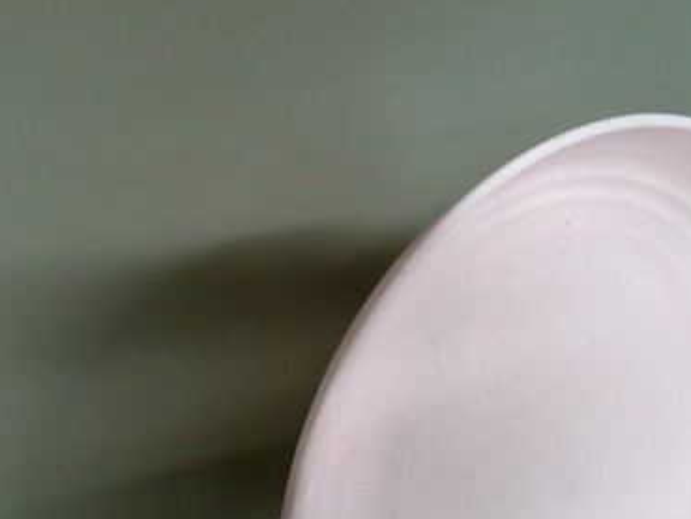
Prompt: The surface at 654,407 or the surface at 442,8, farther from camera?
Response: the surface at 442,8

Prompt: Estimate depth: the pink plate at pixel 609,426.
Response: 19.4 cm

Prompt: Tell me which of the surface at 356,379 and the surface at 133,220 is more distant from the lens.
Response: the surface at 133,220

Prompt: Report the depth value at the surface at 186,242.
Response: 22.7 cm

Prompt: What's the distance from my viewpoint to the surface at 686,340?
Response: 20.1 cm

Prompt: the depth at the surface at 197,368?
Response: 22.7 cm

